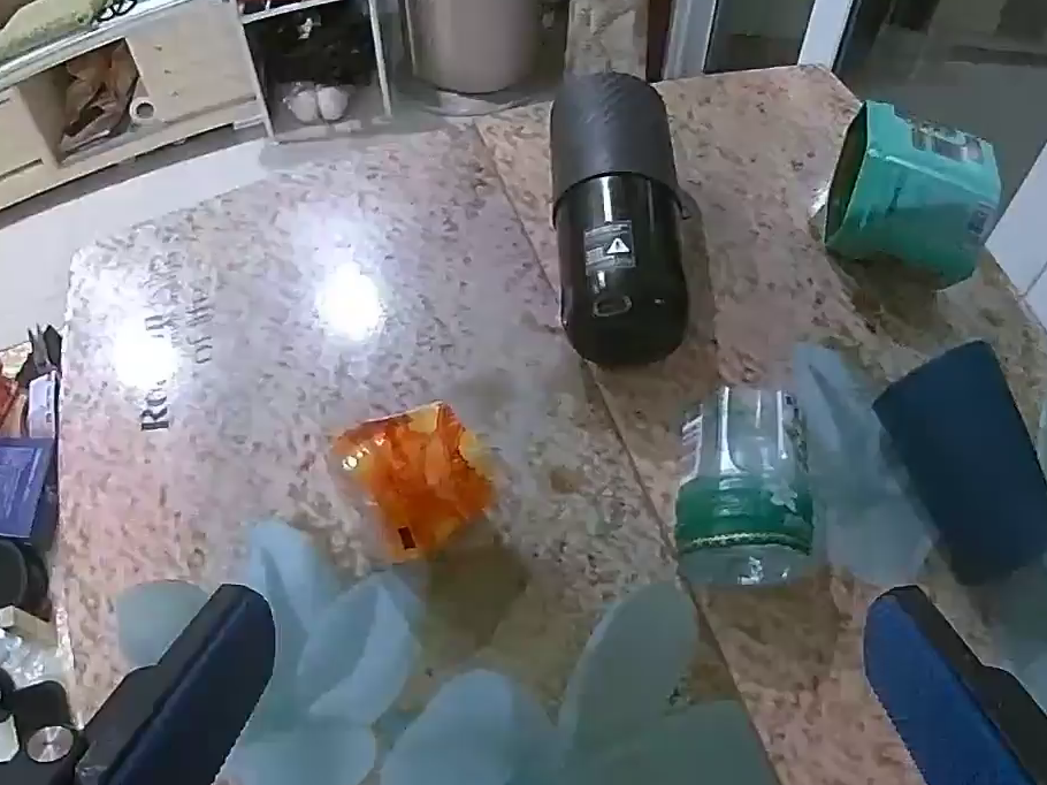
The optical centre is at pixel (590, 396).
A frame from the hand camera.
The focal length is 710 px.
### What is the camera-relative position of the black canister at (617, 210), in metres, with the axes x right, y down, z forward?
0.019, -0.097, 0.368

